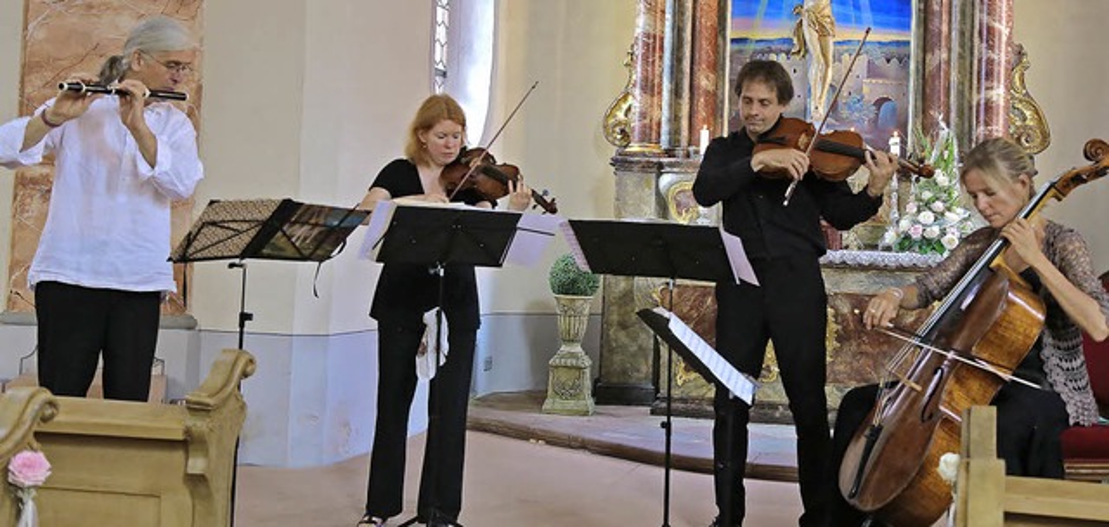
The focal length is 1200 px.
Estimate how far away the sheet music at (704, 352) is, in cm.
344.3
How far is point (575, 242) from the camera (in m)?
3.750
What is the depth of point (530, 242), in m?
3.812
